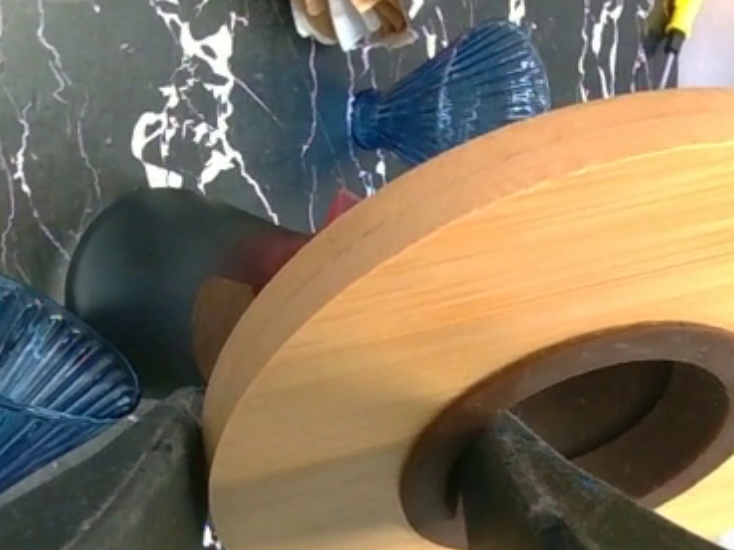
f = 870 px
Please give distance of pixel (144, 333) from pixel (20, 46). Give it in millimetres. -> 117
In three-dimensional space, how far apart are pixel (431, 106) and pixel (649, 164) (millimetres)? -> 303
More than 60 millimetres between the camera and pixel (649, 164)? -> yes
